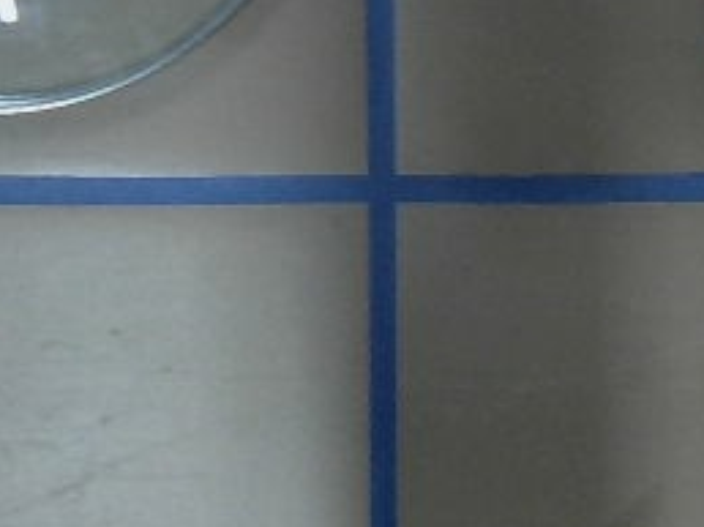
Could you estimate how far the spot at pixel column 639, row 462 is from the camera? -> approx. 46.8 cm
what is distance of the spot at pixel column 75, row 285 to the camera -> approx. 45.3 cm
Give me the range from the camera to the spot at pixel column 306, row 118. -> approx. 44.6 cm
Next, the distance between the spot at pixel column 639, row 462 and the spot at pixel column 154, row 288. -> approx. 19.1 cm
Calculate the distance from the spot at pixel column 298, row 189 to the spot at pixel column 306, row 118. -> approx. 2.5 cm
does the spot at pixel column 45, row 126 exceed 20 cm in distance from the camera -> yes
